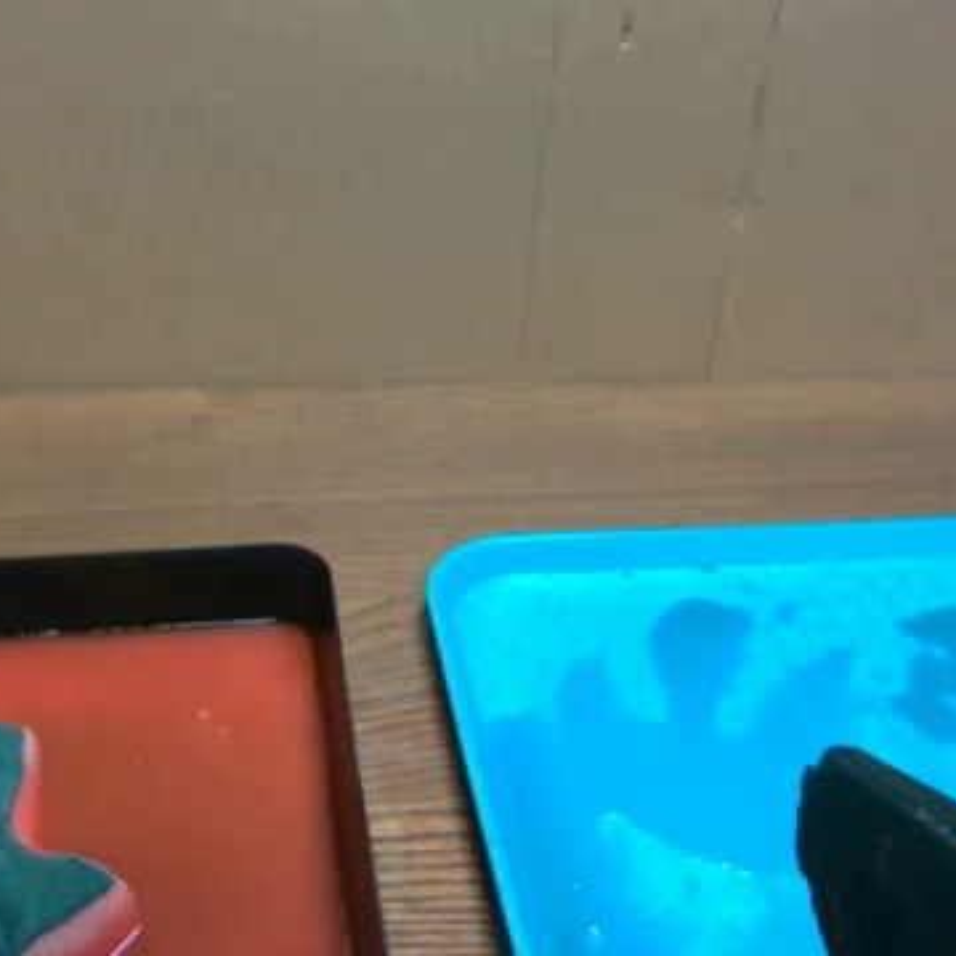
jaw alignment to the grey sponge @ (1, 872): Left by 4.2in, down by 5.1in
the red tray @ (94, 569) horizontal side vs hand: Left
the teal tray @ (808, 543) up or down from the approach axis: Down
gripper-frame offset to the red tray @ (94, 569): Left by 4.7in, down by 4.5in, forward by 9.0in
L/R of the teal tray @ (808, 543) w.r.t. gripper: Right
